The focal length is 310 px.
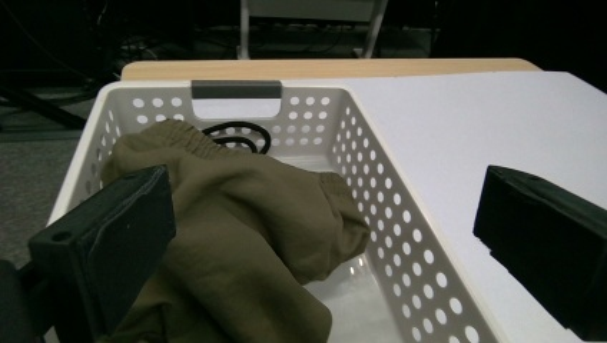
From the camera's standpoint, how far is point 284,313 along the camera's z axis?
155 millimetres

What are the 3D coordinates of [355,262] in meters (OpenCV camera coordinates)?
(0.043, 0.074, 0.253)

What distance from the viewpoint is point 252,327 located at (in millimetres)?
150

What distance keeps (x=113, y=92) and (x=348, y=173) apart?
0.20 metres

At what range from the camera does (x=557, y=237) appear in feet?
0.22

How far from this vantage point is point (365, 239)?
234mm

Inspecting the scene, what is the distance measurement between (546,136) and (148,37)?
198.3 cm

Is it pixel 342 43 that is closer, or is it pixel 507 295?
pixel 507 295

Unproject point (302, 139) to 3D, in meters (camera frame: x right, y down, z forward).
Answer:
(-0.001, -0.033, 0.316)

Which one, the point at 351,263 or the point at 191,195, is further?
the point at 351,263

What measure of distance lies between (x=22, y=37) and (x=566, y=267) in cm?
170.7

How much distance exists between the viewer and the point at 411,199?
202 mm

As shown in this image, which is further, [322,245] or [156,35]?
[156,35]

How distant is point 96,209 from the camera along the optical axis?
0.06 meters

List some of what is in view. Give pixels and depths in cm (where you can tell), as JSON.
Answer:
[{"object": "white counter", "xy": [487, 129], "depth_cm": 42.3}, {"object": "black cord", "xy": [236, 125]}, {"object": "grey handle", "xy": [236, 89], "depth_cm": 26.6}, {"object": "olive cloth", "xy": [236, 215], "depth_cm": 15.2}]

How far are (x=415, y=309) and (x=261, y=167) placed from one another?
138mm

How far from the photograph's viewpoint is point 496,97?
49.1cm

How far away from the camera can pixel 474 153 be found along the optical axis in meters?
0.38
